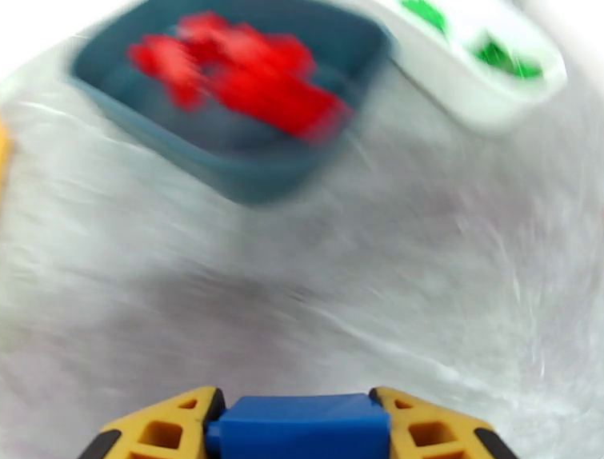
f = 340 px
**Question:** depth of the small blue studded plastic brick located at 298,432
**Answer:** About 2.2 in

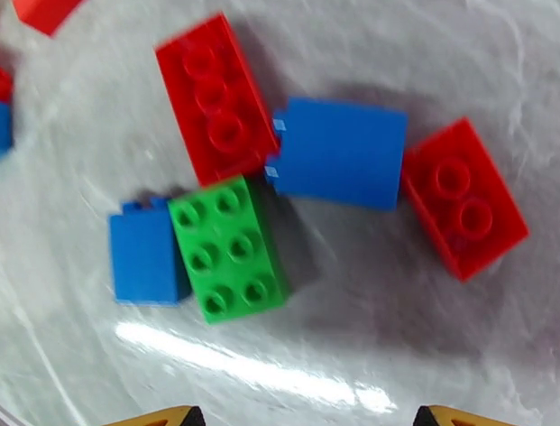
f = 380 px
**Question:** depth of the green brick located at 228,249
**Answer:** About 5.2 in

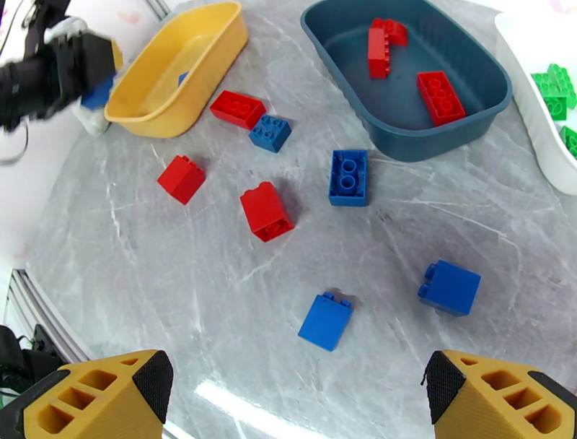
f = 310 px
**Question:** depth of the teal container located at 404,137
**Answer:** About 8.5 in

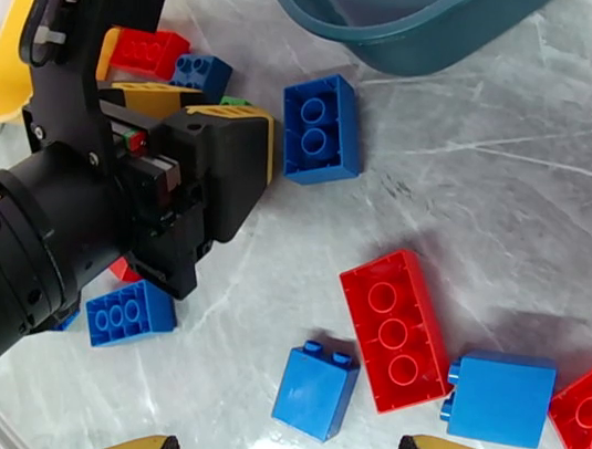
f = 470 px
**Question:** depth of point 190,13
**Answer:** About 12.4 in

